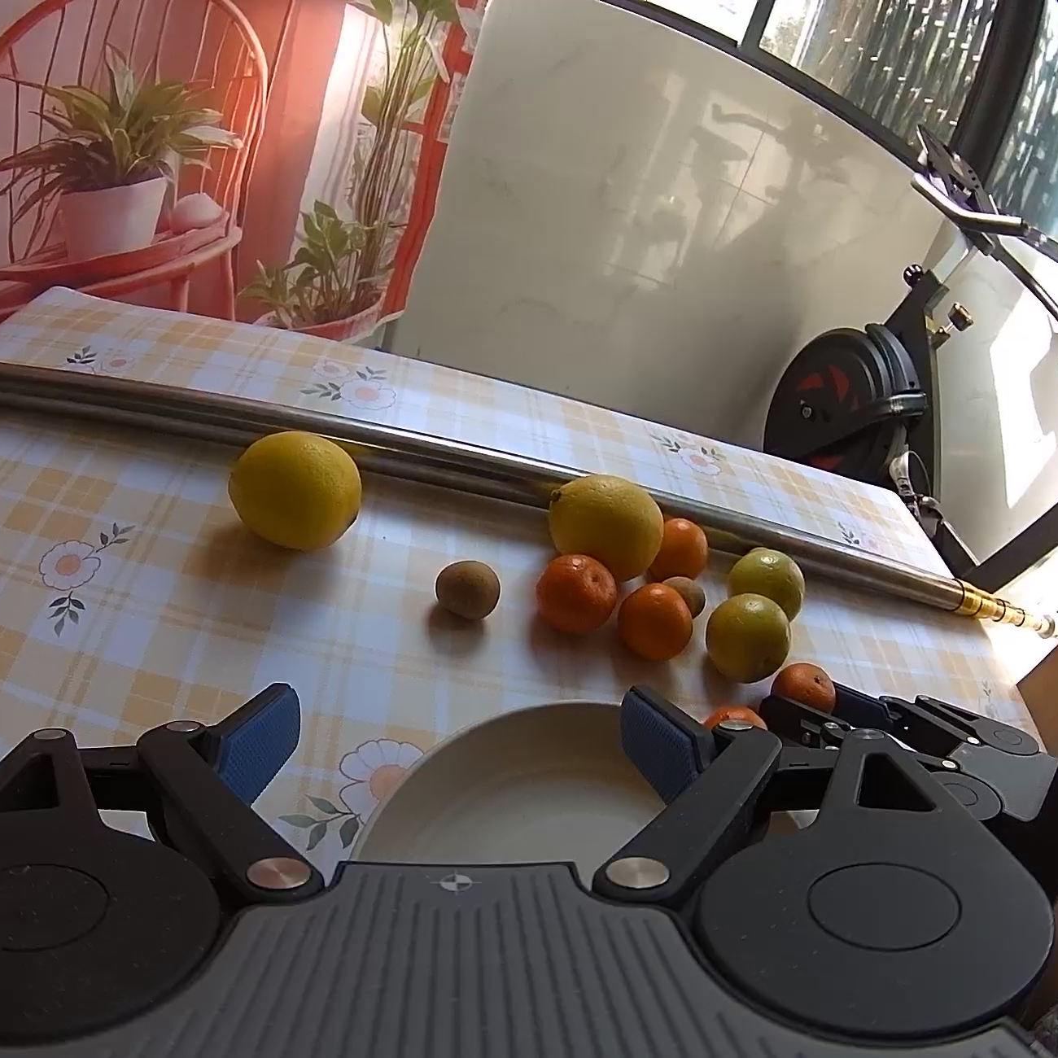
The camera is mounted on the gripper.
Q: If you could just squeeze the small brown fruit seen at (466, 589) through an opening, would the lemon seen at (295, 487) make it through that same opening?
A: No.
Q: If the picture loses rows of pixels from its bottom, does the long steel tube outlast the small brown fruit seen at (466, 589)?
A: Yes.
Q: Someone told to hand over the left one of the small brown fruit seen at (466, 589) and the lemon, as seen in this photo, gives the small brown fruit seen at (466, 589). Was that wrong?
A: Yes.
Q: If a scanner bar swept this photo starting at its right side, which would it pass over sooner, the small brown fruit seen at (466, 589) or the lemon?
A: The small brown fruit.
